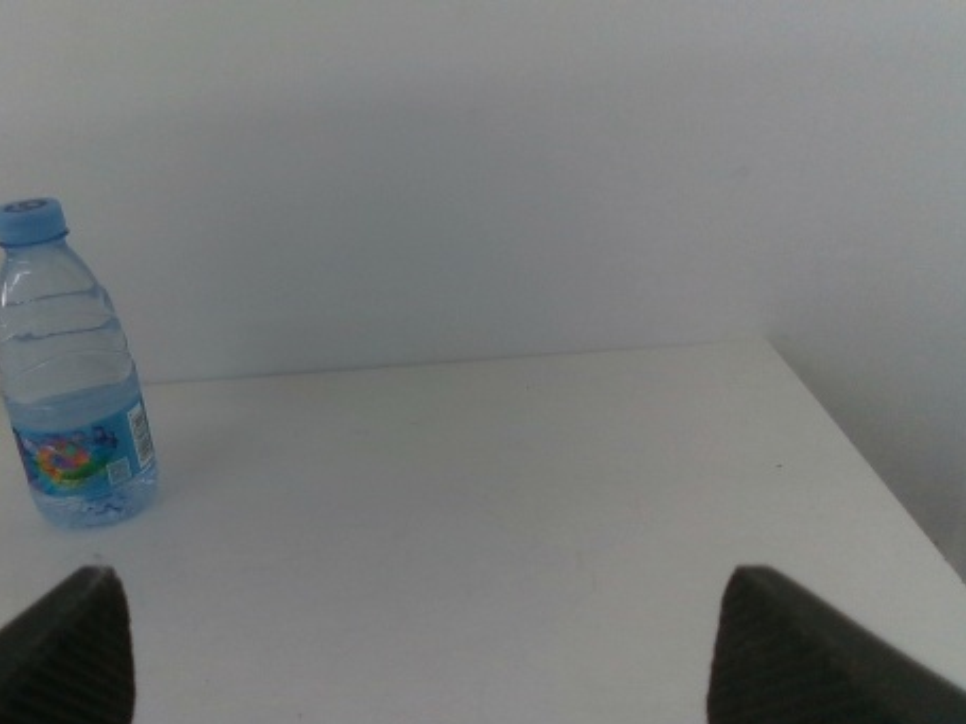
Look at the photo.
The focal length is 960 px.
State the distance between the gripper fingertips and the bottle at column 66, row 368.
389 mm
